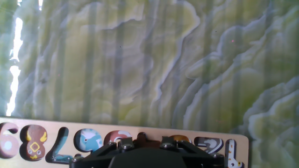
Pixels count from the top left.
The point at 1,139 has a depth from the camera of 290 millimeters.
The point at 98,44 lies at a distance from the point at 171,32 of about 103 millimeters.
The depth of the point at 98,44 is 295 millimeters.
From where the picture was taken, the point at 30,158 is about 288 millimeters away.
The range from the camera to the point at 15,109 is 296 millimeters.
